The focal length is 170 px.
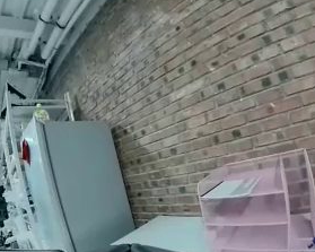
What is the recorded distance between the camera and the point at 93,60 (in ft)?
4.66

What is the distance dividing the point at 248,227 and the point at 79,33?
1.97m

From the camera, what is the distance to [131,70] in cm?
115.2

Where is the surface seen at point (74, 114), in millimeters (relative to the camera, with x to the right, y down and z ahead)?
(-849, -142, 1648)

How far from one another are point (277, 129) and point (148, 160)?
727 mm

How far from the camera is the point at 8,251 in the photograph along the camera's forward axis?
0.272ft

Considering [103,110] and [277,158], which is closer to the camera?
[277,158]

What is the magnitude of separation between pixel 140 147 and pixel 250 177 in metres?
0.72

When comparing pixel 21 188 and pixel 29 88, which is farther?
pixel 29 88

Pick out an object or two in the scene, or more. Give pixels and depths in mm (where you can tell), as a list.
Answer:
- notebook (244,185)
- organizer (261,214): 358 mm

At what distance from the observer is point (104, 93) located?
4.364ft

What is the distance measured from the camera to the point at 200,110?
2.876ft

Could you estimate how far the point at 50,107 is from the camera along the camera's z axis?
1.45 metres

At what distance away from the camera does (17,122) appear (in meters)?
1.29

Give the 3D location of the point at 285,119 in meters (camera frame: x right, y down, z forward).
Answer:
(0.526, -0.049, 0.647)

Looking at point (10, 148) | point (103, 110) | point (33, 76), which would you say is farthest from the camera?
point (33, 76)

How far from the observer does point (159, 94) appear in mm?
1022

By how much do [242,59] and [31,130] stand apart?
1136 millimetres
